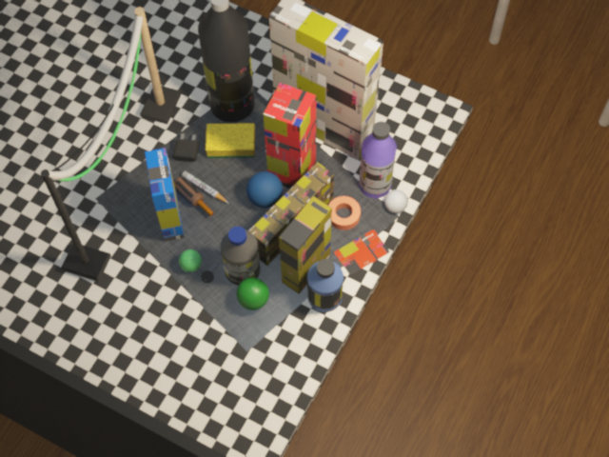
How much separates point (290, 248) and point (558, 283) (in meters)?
1.06

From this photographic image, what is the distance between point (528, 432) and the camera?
2.32 meters

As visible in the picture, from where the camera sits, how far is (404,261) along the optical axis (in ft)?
8.26

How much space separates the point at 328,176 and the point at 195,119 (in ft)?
1.06

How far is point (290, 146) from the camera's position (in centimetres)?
175.9

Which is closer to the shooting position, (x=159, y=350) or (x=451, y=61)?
(x=159, y=350)

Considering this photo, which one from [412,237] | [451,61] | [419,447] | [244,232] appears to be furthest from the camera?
[451,61]

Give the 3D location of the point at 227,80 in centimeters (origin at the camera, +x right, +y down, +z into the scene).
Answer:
(-13.8, -26.7, 184.1)

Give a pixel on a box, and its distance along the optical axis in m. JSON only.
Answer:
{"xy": [304, 243], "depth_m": 1.652}

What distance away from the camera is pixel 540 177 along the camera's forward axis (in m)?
2.62

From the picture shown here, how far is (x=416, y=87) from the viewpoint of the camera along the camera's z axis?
2.00 metres

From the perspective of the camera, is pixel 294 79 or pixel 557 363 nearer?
pixel 294 79

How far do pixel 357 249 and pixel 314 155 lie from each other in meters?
0.20

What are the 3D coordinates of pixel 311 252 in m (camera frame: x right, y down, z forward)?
(0.012, 0.041, 1.717)

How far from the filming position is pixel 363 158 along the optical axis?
1.79 meters

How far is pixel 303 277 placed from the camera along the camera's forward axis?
175.8cm

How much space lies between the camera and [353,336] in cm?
242.9

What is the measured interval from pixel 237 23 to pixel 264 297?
47.2cm
